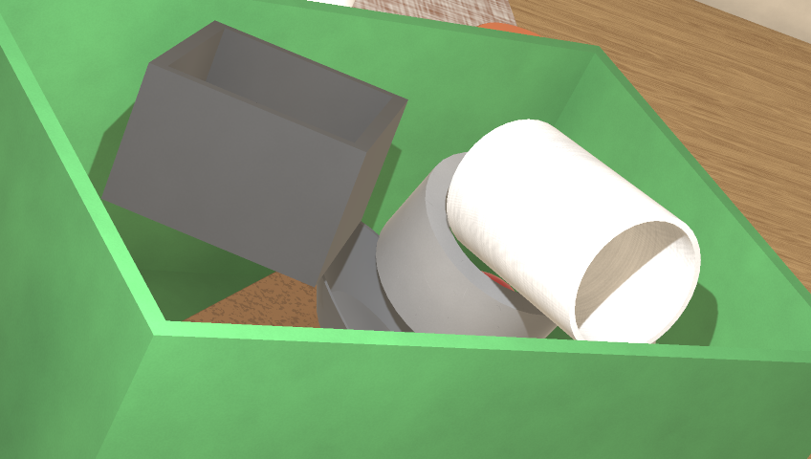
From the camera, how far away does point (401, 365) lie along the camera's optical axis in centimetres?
82.8

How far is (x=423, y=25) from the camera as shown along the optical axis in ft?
3.52

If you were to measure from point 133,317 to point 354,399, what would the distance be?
0.10 meters

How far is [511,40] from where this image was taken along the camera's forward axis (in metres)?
1.10

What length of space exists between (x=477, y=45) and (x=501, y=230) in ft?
0.53

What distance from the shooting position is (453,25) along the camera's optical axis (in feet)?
3.57

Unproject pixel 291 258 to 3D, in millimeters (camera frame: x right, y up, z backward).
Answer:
(-49, -12, -898)

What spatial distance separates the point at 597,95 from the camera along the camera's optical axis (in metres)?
1.14

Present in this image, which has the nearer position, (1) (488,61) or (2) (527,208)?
(2) (527,208)

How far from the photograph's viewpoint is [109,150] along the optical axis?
3.386ft

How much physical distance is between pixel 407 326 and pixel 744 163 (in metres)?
2.44

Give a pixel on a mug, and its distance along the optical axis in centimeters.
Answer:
(560,226), 93.9 centimeters

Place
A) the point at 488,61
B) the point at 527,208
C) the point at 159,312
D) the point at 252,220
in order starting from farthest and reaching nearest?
the point at 488,61, the point at 527,208, the point at 252,220, the point at 159,312

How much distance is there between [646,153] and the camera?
110.1 cm

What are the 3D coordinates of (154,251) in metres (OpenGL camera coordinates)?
(-0.129, -0.012, -1.090)

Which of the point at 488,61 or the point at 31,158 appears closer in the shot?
the point at 31,158

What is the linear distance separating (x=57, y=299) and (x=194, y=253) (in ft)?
0.94

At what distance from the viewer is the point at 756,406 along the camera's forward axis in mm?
959
